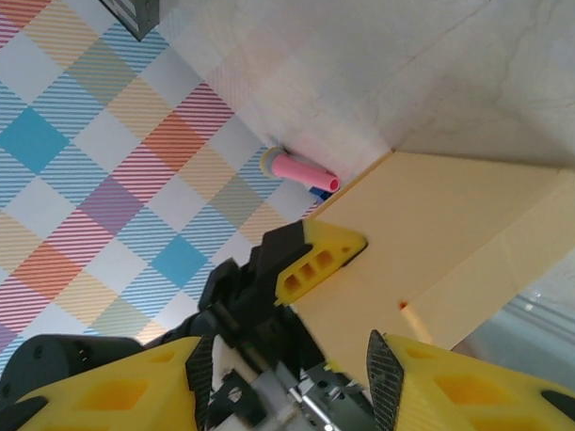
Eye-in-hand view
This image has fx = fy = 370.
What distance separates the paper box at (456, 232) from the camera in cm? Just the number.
19.0
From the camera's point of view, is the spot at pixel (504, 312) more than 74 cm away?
no
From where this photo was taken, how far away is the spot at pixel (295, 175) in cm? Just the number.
56.4
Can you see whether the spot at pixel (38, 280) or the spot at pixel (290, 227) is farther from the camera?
spot at pixel (38, 280)
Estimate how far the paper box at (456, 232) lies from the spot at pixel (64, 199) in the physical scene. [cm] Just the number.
71.0
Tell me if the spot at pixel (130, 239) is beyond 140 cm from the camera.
no
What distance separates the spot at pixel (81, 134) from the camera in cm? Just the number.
67.6
